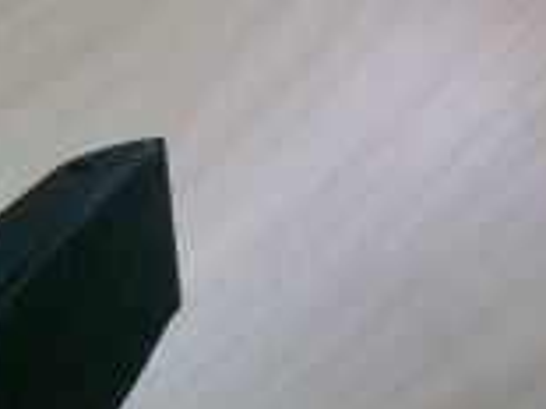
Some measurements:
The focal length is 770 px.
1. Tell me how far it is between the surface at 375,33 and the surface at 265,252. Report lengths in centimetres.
About 6.8 centimetres
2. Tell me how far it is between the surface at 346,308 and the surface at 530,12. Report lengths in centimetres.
About 9.4 centimetres
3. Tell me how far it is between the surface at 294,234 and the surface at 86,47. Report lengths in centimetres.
About 9.1 centimetres
